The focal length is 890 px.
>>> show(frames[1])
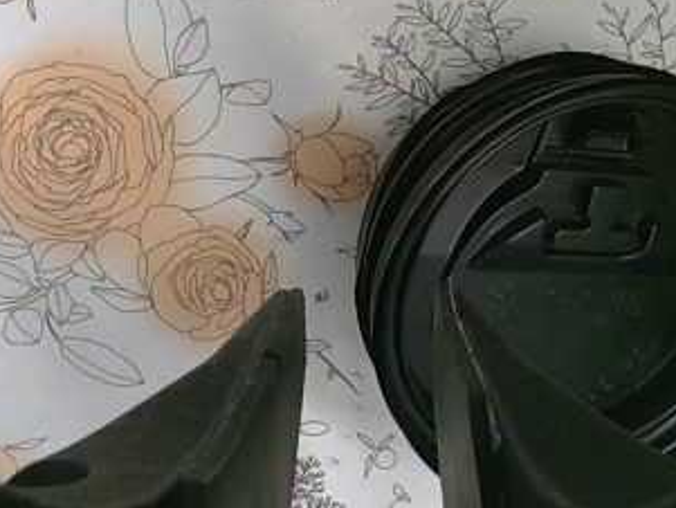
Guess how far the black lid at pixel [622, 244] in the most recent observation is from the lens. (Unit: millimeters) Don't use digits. One hundred eighty millimetres.
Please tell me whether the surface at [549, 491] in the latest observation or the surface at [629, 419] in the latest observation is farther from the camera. The surface at [629, 419] in the latest observation.
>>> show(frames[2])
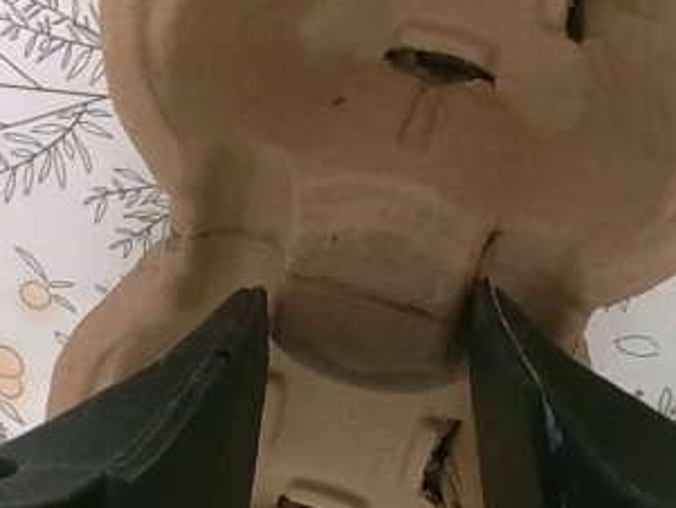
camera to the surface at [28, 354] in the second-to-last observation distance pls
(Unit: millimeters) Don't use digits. Two hundred five millimetres.
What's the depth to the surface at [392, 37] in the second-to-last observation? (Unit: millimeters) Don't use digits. One hundred ninety-one millimetres.
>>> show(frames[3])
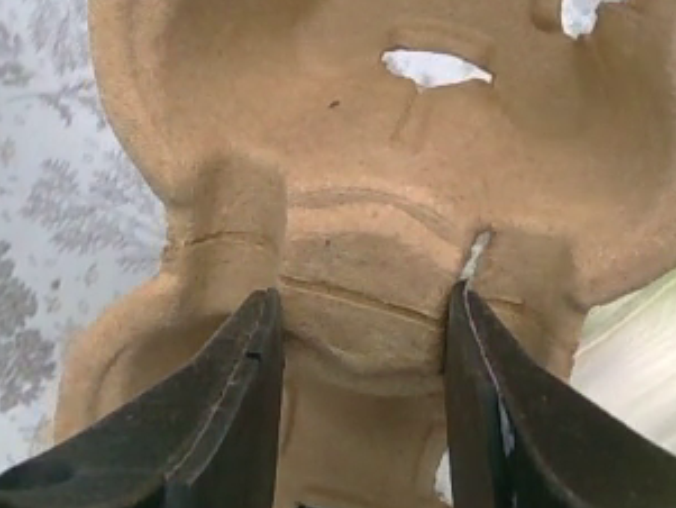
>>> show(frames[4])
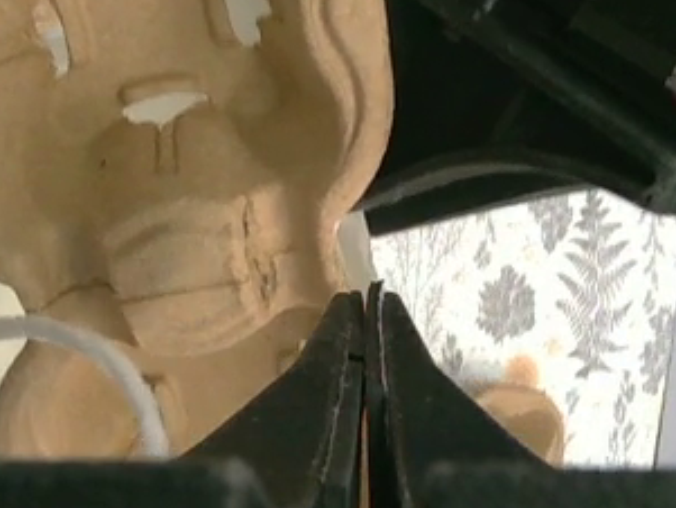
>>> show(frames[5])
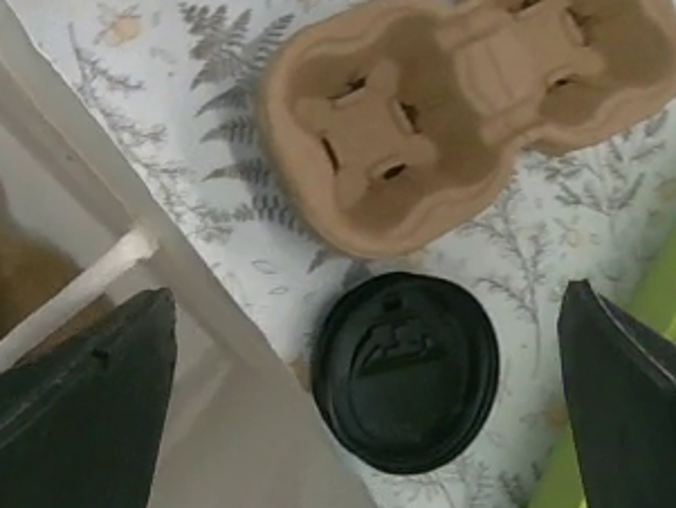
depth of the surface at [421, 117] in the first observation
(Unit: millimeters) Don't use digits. One hundred ninety-six millimetres.
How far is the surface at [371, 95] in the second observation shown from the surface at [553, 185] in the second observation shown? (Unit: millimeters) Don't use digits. Thirty-seven millimetres.
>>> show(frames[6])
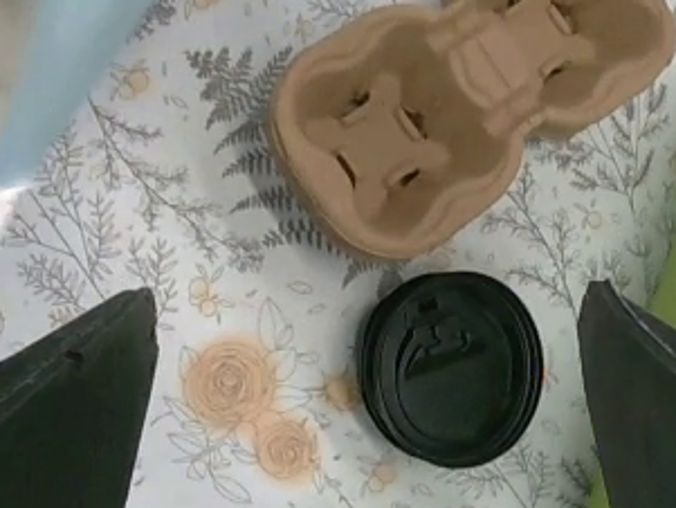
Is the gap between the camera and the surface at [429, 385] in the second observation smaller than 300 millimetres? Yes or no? Yes.
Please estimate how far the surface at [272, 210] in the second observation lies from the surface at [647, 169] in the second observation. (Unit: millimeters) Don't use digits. Sixty millimetres.
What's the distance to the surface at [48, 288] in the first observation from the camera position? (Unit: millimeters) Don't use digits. Two hundred millimetres.
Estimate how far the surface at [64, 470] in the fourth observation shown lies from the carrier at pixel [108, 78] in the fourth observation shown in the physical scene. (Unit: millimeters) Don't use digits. One hundred ninety-one millimetres.
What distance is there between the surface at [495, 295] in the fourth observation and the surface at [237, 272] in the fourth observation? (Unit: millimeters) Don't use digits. Four hundred eighty-six millimetres.
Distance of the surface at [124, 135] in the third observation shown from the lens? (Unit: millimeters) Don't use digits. One hundred forty millimetres.
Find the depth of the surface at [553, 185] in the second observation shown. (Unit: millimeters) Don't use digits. One hundred forty-six millimetres.
